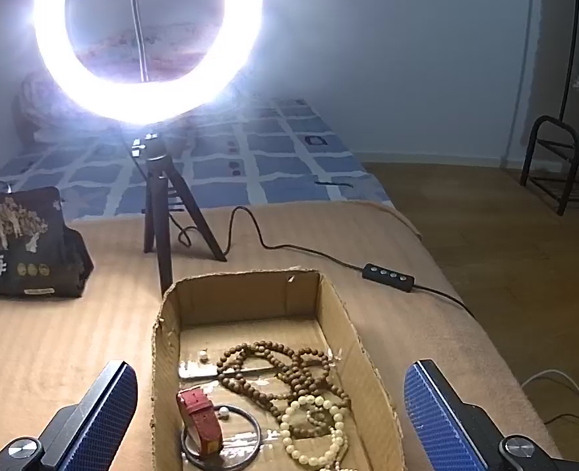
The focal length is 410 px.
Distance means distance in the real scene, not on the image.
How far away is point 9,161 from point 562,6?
2.604 meters

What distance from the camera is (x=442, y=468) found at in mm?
78

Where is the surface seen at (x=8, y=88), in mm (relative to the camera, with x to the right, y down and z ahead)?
(-868, -477, 988)

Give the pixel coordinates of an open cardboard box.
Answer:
[365, 345]

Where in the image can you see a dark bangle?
[243, 444]

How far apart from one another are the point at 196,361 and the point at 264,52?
4.847 feet

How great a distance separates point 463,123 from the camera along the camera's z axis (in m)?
1.867

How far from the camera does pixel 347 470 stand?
28.5 centimetres

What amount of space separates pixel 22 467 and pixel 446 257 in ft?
4.236

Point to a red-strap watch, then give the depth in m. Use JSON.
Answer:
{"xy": [204, 421], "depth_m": 0.276}

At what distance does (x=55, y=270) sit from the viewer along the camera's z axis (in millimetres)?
450

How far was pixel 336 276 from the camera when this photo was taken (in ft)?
1.777

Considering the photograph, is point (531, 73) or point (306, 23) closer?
point (306, 23)

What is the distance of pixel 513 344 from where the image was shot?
87.7 cm

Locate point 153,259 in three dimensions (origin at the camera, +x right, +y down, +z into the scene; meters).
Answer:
(-0.195, 0.034, 0.562)

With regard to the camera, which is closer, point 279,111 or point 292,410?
point 292,410

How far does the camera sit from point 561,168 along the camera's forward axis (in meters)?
2.033

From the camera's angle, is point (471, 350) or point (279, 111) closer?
point (471, 350)

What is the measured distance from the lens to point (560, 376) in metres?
0.763

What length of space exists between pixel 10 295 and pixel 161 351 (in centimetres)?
29.4
